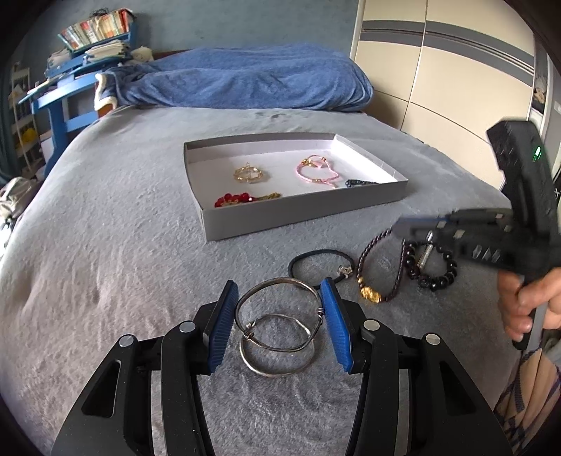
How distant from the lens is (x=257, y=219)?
193 mm

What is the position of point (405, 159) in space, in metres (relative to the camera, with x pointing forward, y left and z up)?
(0.490, -0.337, 0.196)

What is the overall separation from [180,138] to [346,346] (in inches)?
18.95

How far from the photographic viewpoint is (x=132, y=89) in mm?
607

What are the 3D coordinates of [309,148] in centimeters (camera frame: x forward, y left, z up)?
(39.0, -5.5, 15.9)

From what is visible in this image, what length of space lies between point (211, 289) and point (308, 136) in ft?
1.08

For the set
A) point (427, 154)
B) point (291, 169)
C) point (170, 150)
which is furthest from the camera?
point (427, 154)

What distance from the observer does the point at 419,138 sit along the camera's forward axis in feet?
3.99

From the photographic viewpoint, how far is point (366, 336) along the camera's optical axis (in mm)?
71

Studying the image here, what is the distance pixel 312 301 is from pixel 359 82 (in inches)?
45.72

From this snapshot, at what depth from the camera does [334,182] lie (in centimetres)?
30.4

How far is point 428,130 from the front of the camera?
112.3cm

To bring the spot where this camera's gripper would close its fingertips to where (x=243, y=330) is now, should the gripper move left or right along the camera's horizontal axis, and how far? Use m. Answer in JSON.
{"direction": "left", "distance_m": 0.023}

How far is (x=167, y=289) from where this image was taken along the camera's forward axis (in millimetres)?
146

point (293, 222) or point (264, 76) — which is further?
point (264, 76)

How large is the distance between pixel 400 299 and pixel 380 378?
13.4 cm

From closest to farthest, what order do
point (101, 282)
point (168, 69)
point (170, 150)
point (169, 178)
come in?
point (101, 282), point (169, 178), point (170, 150), point (168, 69)

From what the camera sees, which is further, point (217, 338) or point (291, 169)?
point (291, 169)

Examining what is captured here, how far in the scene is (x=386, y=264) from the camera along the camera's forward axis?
0.628ft

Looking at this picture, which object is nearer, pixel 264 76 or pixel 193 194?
pixel 193 194

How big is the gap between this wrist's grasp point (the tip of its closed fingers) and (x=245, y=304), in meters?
0.03

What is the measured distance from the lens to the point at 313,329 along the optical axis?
13.8 centimetres

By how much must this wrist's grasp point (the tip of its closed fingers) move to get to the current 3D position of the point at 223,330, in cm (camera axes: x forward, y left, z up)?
(-4.5, 2.5, -0.8)

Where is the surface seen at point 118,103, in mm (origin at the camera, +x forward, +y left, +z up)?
(599, 690, 544)

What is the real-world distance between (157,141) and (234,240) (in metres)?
0.36

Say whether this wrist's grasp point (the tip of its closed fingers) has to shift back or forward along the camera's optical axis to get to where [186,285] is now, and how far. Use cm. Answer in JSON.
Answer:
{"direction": "forward", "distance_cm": 2.2}

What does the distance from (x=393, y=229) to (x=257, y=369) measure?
163 millimetres
